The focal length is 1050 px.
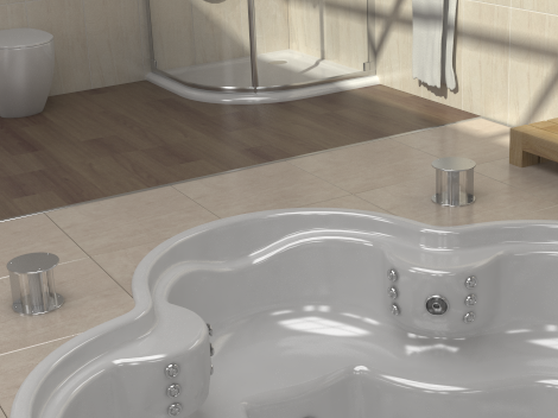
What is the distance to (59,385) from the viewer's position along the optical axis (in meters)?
2.68

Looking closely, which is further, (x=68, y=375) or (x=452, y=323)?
(x=452, y=323)

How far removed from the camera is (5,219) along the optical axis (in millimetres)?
3706

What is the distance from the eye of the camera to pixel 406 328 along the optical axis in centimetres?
350

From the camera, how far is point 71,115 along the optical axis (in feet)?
16.5

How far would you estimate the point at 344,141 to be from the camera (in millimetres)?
4413

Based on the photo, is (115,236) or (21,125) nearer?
(115,236)

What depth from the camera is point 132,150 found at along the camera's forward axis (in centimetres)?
444

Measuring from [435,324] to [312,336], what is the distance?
47cm

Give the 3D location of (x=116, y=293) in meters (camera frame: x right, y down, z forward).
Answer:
(-0.48, 0.25, 3.08)

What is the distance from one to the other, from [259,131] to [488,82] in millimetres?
1012

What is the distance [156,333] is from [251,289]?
2.32 feet

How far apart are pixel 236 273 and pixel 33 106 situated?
76.2 inches

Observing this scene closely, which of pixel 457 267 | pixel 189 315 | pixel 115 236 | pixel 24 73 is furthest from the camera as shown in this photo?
pixel 24 73

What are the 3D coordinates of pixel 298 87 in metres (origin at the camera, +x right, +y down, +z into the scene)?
(0.09, -0.59, 5.12)

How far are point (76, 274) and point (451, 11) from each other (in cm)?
226

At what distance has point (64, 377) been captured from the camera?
106 inches

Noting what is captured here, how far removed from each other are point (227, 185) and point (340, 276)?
616 mm

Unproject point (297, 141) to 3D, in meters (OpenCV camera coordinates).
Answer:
(0.08, -0.28, 4.44)

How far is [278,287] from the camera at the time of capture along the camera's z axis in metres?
3.63

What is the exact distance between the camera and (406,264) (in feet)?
10.9

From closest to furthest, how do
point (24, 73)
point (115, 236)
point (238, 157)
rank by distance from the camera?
point (115, 236), point (238, 157), point (24, 73)
